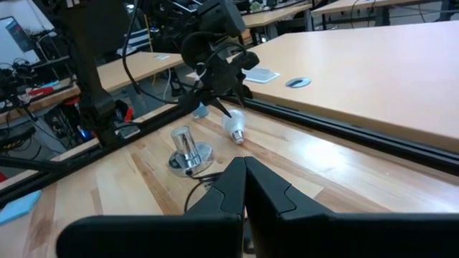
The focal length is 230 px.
How far forward is the bulb at <233, 124>, measured from the fingertips along where the gripper points? Round it. Say it as you would aloud.
forty centimetres

